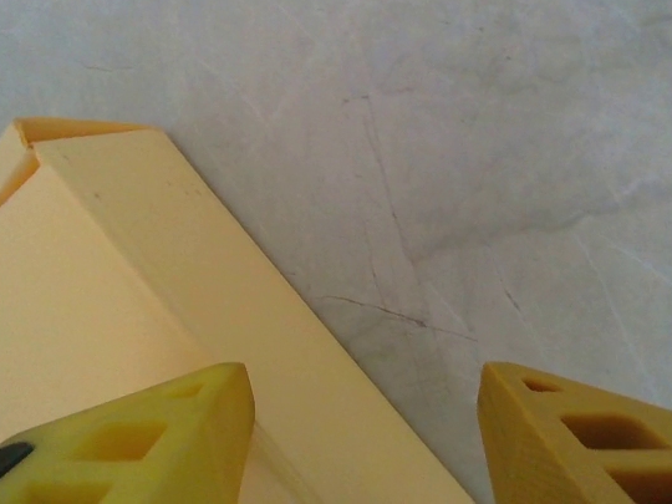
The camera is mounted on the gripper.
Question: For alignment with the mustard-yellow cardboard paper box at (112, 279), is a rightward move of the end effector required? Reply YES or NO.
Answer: NO.

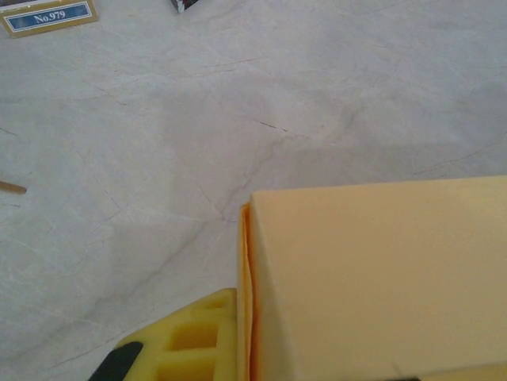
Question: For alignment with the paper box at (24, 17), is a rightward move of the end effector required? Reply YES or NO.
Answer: NO.

